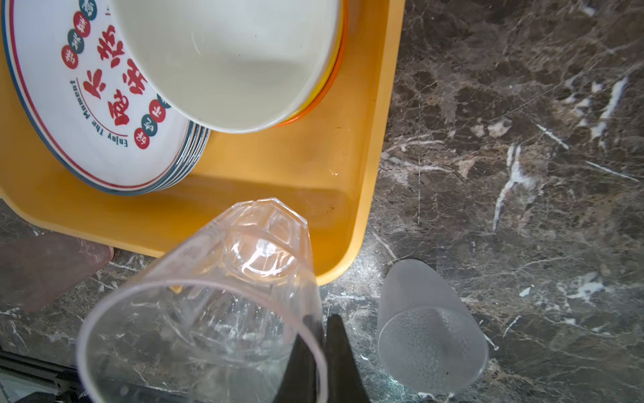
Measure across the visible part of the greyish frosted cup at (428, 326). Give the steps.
Actual size ≈ 7.3 cm
Edge pixels: (379, 360), (463, 303)
Apparent size = √((463 - 379)² + (360 - 303)²) = 102 px
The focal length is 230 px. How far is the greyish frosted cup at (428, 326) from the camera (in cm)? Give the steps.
Depth = focal length × actual size / apparent size = 230 × 7.3 / 102 = 16.5 cm
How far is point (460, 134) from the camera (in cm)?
19.0
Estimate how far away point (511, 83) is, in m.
0.17
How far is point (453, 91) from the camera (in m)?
0.18
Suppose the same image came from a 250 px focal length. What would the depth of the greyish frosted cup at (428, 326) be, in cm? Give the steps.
Depth = focal length × actual size / apparent size = 250 × 7.3 / 102 = 17.9 cm
